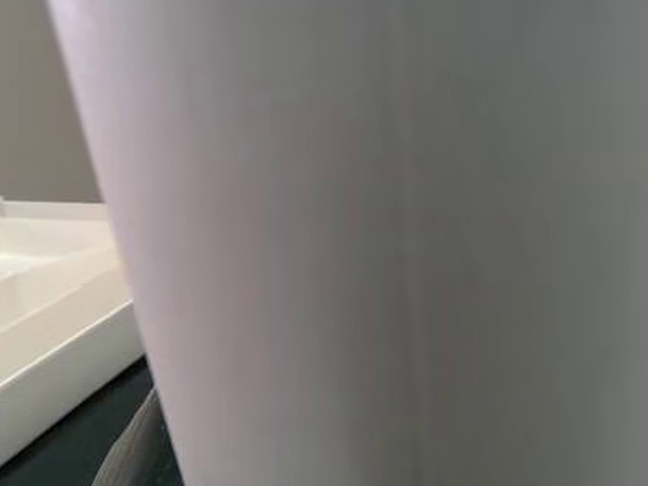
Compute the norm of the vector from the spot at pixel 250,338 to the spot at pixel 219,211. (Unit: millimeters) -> 10 mm.
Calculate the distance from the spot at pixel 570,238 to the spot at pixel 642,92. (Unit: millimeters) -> 11 mm.
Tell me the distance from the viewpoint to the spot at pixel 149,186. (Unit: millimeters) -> 51 mm.
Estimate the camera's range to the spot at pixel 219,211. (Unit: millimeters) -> 48 mm.
